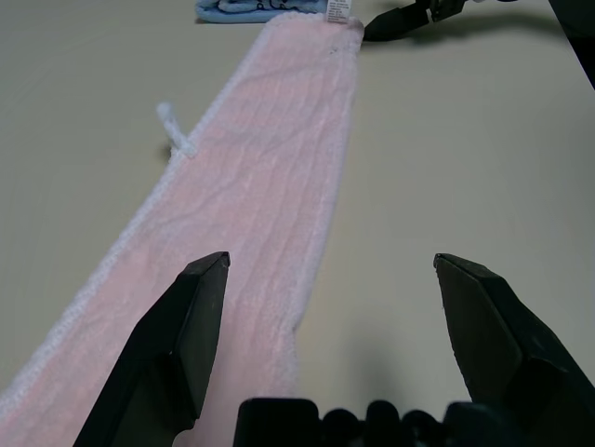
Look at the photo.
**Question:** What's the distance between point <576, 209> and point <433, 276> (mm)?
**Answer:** About 114 mm apart.

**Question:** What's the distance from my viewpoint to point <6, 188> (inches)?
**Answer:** Close to 11.0 in.

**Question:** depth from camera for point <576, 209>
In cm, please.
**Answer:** Looks like 23.7 cm.

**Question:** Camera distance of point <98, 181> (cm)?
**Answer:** Approximately 27.8 cm.

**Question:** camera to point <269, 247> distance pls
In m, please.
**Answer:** Roughly 0.217 m from the viewpoint.

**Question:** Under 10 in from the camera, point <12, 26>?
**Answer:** No.

